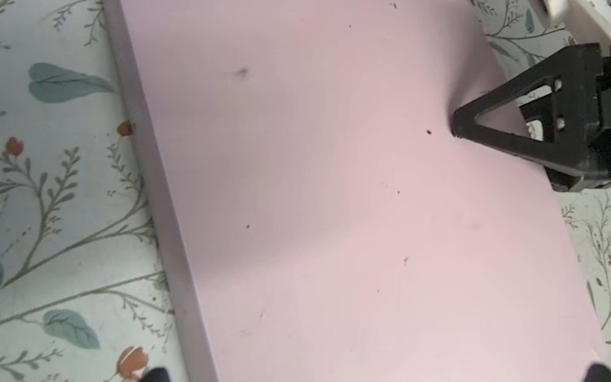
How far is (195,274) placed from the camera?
18.8 cm

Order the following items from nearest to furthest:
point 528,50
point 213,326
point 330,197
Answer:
point 213,326 < point 330,197 < point 528,50

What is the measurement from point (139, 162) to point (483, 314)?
195mm

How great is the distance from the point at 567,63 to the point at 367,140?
119 mm

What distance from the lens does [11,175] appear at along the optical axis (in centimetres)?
19.5

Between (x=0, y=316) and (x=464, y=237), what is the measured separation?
214 mm

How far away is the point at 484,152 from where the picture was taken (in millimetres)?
267

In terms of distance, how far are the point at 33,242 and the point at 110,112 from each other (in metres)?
0.060

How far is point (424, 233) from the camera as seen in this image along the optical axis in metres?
0.233

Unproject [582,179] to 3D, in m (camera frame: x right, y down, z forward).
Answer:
(0.160, -0.006, 0.221)

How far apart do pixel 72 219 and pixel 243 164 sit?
72 millimetres

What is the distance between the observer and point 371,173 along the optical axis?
0.231m

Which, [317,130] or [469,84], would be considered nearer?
[317,130]

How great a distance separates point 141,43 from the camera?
0.679 ft

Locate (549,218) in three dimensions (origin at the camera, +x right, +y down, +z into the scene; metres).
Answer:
(0.171, 0.018, 0.274)

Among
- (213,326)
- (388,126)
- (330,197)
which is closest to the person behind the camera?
(213,326)

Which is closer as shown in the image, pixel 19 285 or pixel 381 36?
pixel 19 285

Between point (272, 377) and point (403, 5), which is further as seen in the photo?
point (403, 5)

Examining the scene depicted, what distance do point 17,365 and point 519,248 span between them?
0.253m

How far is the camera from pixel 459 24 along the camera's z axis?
29.6 centimetres

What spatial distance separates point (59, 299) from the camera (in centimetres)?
19.2

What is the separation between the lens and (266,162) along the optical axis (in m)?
0.212

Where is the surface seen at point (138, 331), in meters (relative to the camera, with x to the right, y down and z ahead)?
(-0.068, 0.054, 0.200)
